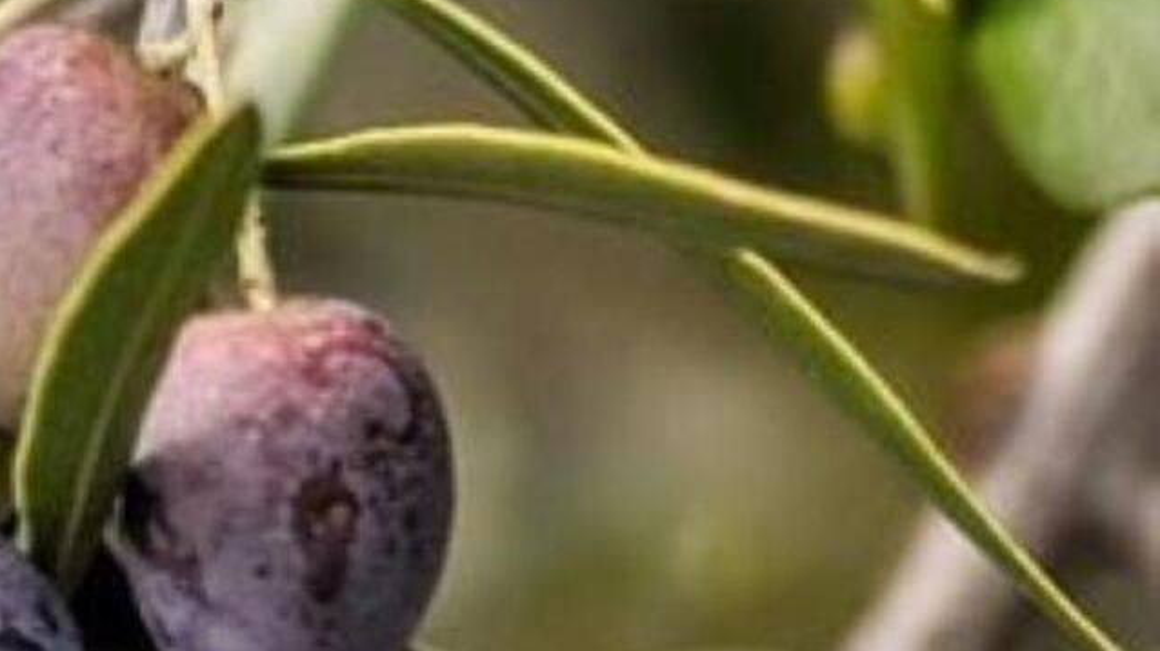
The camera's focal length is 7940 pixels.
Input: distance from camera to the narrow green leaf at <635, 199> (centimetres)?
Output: 38.3 cm
